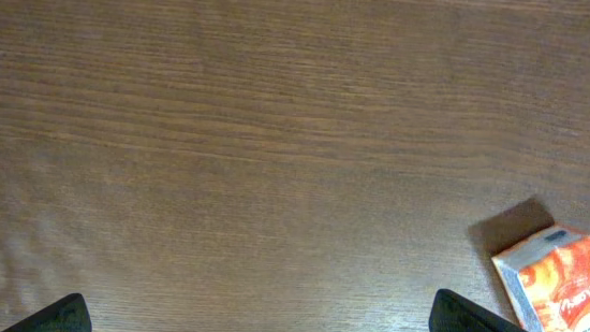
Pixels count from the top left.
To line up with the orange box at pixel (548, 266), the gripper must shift right.
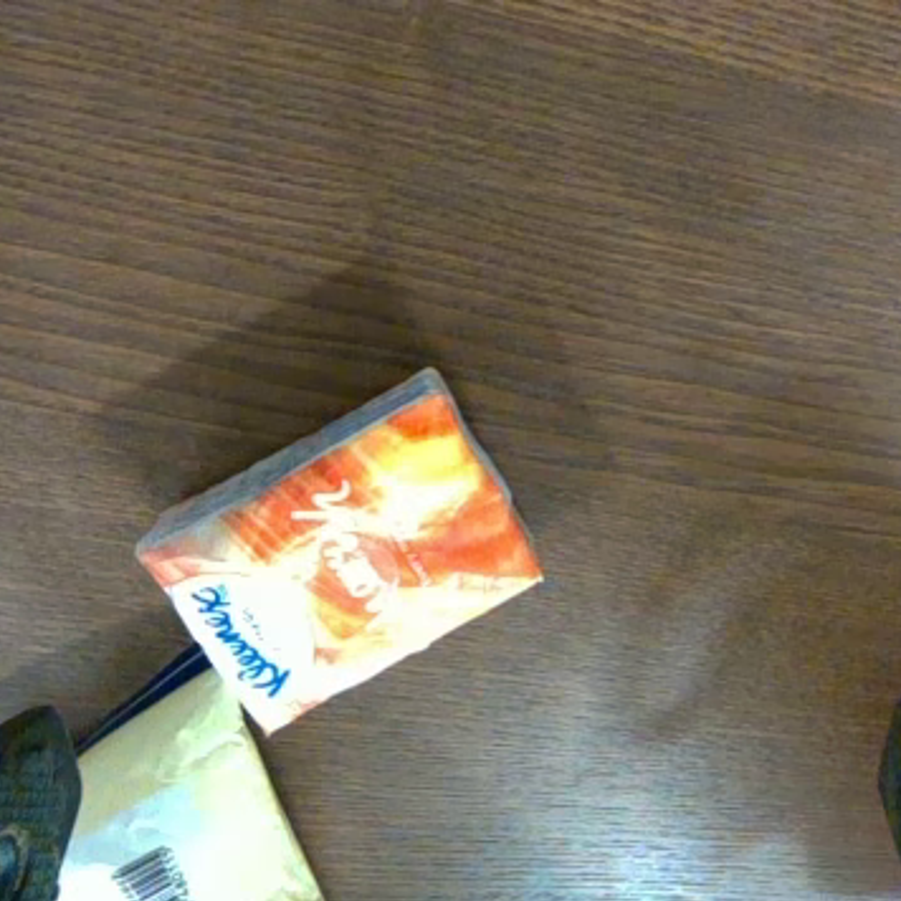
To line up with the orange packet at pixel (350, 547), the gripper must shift left.
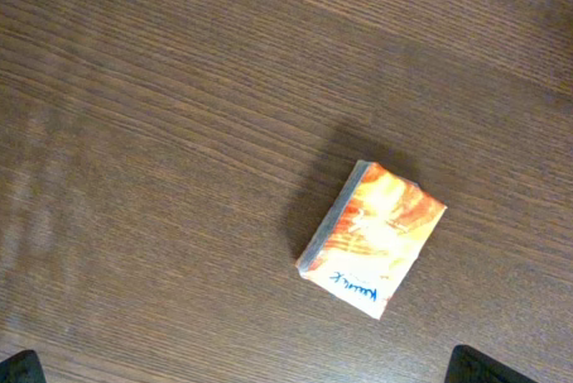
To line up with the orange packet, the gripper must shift right.
